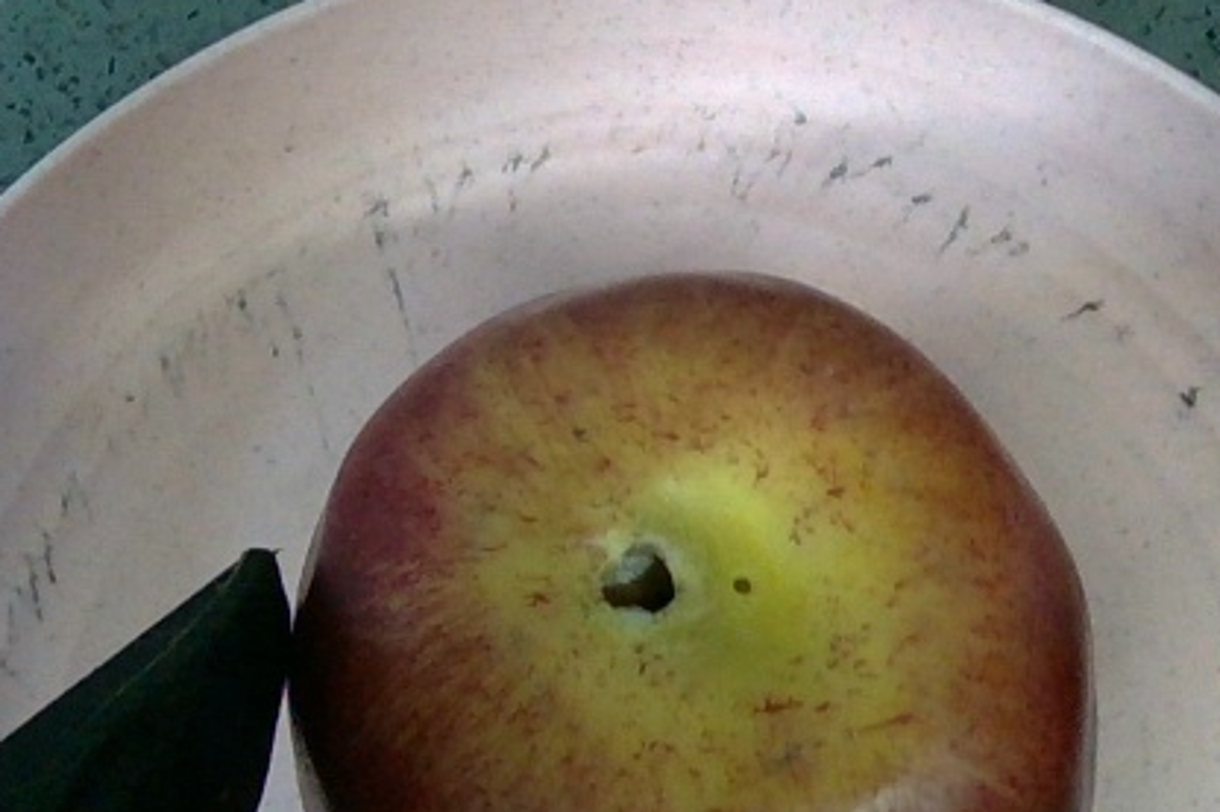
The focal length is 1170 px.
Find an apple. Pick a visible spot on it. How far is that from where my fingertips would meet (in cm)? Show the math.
Where the fingertips would meet: pixel (743, 600), depth ~ 10.2 cm
Apple: pixel (690, 672), depth ~ 8.5 cm
Forward = object depth - fingertip depth = 8.5 - 10.2 = -1.7 cm
Right of the fingertips ~ -0.5 cm
Down from the fingertips ~ 0.2 cm
Total distance = sqrt(forward**2 + right**2 + down**2) = sqrt((-1.7)**2 + (-0.5)**2 + 0.2**2) = 1.8 cm
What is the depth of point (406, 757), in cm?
8.7
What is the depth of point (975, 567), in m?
0.091
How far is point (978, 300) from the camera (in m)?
0.168
